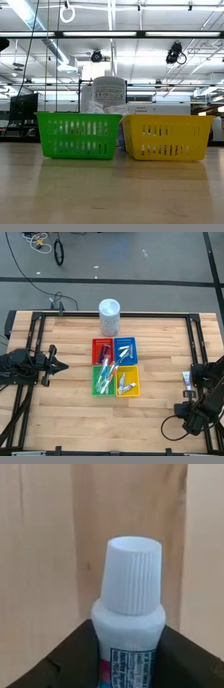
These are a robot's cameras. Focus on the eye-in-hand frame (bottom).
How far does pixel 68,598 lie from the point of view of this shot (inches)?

5.6 in.

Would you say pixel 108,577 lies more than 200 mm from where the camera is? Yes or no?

No.

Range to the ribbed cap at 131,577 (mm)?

86 mm.

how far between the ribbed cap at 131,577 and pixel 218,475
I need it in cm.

6.9 cm.

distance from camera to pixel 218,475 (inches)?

5.1 in.

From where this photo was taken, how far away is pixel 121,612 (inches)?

3.5 in.

